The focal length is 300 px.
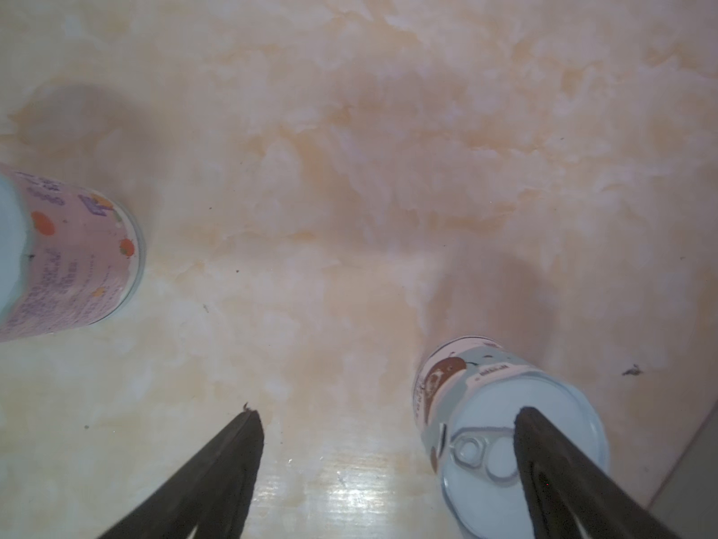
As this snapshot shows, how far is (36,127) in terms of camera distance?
0.600 feet

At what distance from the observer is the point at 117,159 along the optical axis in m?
0.18

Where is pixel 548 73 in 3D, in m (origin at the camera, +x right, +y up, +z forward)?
(0.124, 0.120, 0.182)

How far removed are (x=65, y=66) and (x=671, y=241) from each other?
1.265 ft

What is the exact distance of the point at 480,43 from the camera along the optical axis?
18.2 cm

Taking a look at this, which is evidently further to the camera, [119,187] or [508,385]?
[119,187]

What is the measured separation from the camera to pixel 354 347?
185mm

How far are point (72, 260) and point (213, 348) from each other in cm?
7.5

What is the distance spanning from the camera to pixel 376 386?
0.606ft

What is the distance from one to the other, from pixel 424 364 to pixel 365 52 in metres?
0.18

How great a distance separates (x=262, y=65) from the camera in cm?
18.3

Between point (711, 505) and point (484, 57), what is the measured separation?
0.918ft

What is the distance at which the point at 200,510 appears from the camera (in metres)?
0.07

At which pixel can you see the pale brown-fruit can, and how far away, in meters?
(476,405), 0.126 meters

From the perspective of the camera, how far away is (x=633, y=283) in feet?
0.60

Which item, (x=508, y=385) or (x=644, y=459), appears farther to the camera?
(x=644, y=459)

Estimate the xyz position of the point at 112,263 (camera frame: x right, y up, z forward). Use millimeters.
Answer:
(-123, 3, 163)
